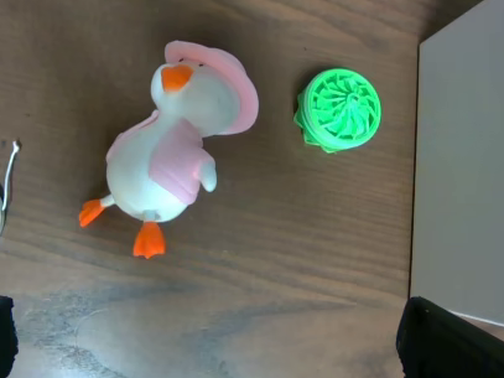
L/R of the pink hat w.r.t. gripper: left
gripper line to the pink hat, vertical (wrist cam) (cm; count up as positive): +4
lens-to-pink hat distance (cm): 22
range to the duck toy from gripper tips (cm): 12
